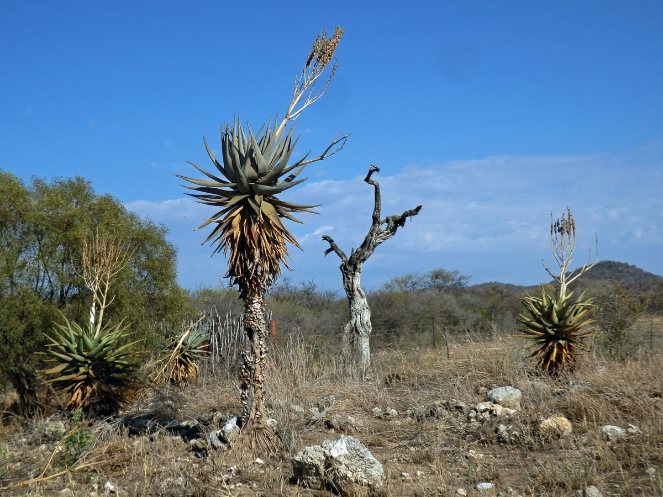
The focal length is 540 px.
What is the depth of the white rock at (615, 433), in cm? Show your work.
Opposite edges: (601, 432), (626, 432)
Real size ≈ 28.3 cm
Apparent size = 626 − 601 = 25 px
Distance from the camera = focal length × real size ÷ apparent size = 540 × 28.3 ÷ 25 = 611.3 cm
